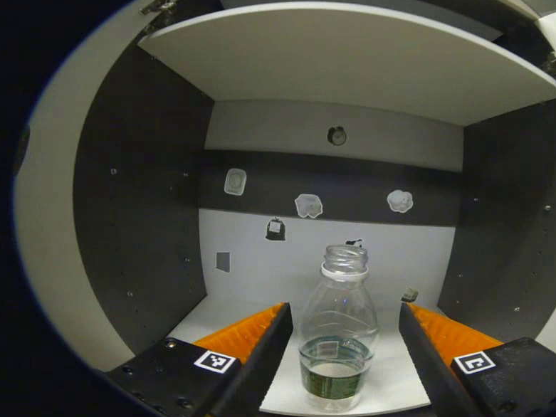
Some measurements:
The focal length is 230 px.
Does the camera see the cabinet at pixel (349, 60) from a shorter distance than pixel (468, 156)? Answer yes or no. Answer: Yes.
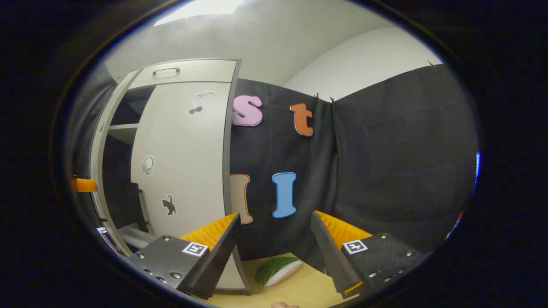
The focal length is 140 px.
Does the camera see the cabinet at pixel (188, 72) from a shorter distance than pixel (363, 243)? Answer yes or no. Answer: No.
